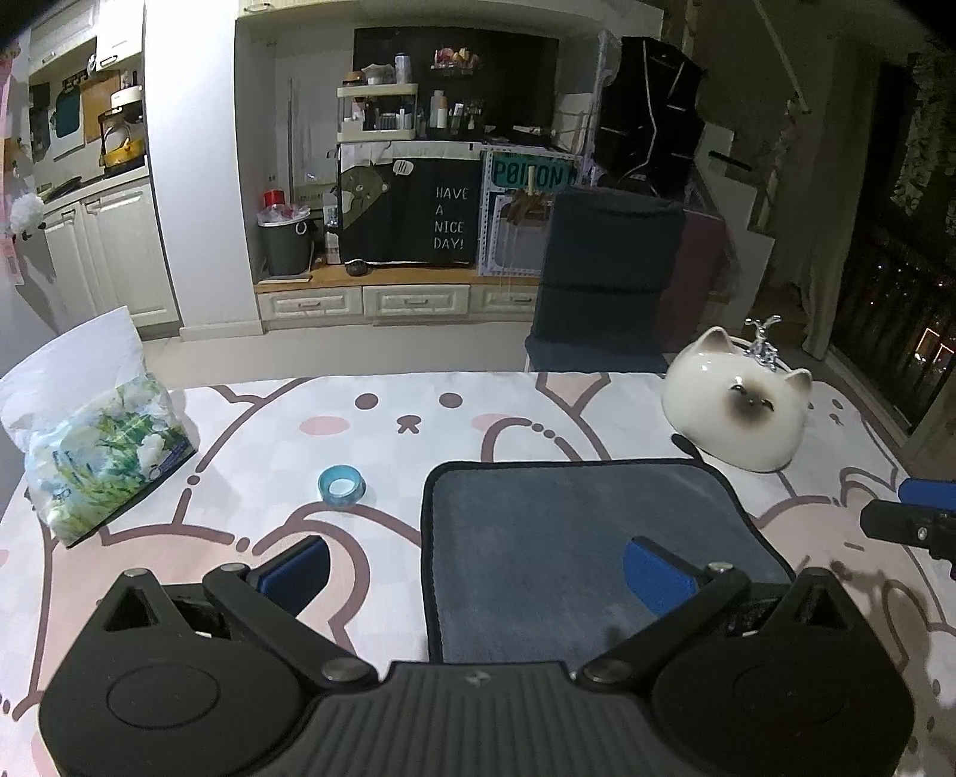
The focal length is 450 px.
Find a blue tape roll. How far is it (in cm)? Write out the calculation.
Position in the image: (342, 485)
Edge pixels: (318, 490), (364, 480)
Apparent span = √((364 − 318)² + (490 − 480)²) = 47 px
True span ≈ 4.1 cm
Depth = focal length × true span ÷ apparent span = 450 × 4.1 ÷ 47 = 39.3 cm
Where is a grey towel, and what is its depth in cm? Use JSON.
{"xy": [573, 538], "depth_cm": 34.3}
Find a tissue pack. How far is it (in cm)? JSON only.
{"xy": [101, 460], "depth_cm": 29.7}
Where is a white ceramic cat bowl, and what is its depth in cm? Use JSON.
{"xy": [741, 406], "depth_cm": 39.5}
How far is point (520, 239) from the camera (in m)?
1.824
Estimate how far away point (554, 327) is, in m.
1.171
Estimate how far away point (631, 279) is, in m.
1.108
